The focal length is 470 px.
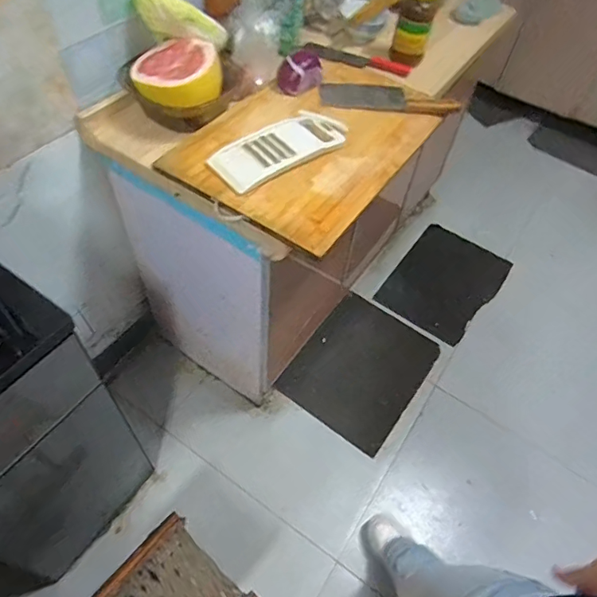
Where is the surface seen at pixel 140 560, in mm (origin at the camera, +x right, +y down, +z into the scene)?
(-303, 502, 906)

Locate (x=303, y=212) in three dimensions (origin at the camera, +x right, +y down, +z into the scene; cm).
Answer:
(0.9, -14.7, 81.3)

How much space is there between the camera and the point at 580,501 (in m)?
1.280

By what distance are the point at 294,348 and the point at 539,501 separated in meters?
0.798

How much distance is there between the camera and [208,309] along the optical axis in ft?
3.717

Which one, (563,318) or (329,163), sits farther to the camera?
(563,318)

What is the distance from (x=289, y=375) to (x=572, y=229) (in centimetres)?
143.0

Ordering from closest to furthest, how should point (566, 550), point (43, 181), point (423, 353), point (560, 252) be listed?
point (43, 181)
point (566, 550)
point (423, 353)
point (560, 252)

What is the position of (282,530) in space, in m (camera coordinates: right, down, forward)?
(-0.040, 0.605, 1.233)

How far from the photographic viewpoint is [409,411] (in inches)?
55.48

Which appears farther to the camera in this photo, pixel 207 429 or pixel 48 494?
pixel 207 429

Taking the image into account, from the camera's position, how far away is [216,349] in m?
1.279

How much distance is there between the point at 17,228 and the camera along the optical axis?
993 millimetres

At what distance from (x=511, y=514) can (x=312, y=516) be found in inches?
21.07

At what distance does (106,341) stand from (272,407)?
0.506m

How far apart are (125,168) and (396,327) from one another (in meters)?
1.003

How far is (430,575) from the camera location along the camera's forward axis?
0.614 meters

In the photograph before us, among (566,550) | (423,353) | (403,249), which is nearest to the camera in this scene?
(566,550)

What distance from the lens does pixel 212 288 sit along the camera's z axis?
107.3 cm

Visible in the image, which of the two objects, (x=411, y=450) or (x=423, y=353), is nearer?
(x=411, y=450)

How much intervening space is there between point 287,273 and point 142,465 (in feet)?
2.323

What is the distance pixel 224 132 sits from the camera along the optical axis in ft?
3.029

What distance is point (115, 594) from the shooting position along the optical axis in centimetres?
86.7
